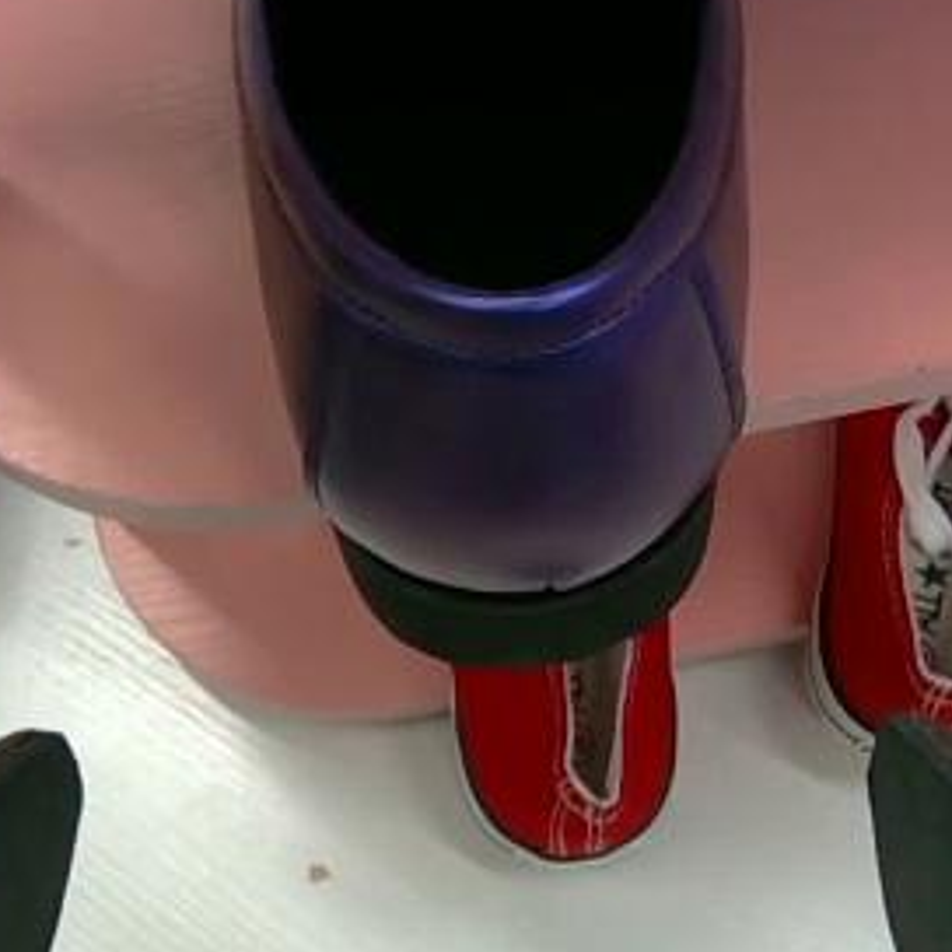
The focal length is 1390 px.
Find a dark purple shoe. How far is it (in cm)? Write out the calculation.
Position in the image: (491, 47)
Opposite edges: (261, 254), (738, 204)
Apparent span = sqrt((738 - 261)^2 + (254 - 204)^2) = 480 px
Actual span ≈ 6.8 cm
Depth = focal length * actual span / apparent span = 1390 * 6.8 / 480 = 19.7 cm
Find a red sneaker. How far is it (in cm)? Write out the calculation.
Position in the image: (561, 740)
Opposite edges: (467, 777), (678, 729)
Apparent span = sqrt((678 - 467)^2 + (777 - 729)^2) = 216 px
Actual span ≈ 6.0 cm
Depth = focal length * actual span / apparent span = 1390 * 6.0 / 216 = 38.6 cm
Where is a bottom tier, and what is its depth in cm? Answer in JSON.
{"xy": [257, 614], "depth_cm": 44.2}
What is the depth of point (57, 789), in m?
0.144
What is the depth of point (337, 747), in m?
0.453
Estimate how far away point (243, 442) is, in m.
0.279
